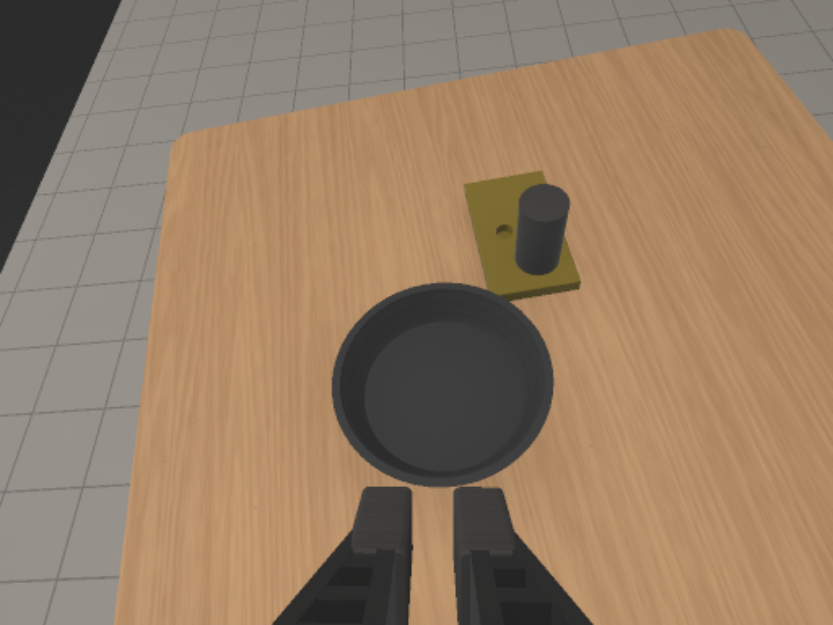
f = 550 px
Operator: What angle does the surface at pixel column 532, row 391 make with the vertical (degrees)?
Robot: ~24°
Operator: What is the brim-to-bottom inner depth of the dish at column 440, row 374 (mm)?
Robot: ~19 mm
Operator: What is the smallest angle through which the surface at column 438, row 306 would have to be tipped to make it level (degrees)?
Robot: ~66°
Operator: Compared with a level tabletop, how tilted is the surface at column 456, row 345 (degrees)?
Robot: ~0°
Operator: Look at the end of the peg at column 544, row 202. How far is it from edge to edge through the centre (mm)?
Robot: ~24 mm
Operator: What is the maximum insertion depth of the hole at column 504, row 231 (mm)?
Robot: ~6 mm
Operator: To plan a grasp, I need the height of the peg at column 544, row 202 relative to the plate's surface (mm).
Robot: ~44 mm
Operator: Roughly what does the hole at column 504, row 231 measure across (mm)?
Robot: ~10 mm
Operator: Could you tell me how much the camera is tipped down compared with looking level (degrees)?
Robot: ~58°
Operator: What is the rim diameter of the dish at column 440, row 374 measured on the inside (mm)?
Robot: ~94 mm
